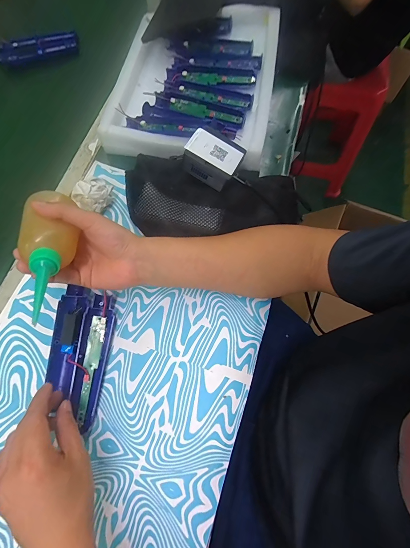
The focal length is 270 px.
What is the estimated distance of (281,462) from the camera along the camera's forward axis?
1.177 feet

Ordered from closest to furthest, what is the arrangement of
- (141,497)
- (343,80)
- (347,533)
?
(347,533) → (141,497) → (343,80)

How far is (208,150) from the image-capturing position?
15.74 inches

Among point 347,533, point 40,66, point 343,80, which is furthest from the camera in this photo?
point 343,80

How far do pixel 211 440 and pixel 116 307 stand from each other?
0.219 m

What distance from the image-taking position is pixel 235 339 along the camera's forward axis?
1.260 feet

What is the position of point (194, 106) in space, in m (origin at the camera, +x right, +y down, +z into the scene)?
(-0.019, -0.302, 0.492)

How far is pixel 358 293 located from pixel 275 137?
34.3cm

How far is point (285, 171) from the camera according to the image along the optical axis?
47.5 cm

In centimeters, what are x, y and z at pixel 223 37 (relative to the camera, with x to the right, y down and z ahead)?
(3.6, -47.4, 54.7)

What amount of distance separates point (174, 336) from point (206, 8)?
99.8 cm

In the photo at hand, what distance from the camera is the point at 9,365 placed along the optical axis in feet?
1.222

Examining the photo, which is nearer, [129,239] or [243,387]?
[129,239]

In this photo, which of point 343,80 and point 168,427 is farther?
point 343,80

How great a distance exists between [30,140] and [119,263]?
3.001 feet

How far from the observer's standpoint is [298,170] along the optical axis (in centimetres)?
123.5

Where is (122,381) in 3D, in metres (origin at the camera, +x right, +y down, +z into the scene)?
(-0.111, 0.145, 0.368)

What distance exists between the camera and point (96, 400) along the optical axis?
0.357m

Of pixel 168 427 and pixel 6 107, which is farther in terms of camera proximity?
pixel 6 107

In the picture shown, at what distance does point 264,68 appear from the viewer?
503 millimetres

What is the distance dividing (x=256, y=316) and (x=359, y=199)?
145.9 cm

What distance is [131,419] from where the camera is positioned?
1.154 ft

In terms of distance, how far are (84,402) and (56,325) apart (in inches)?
4.33
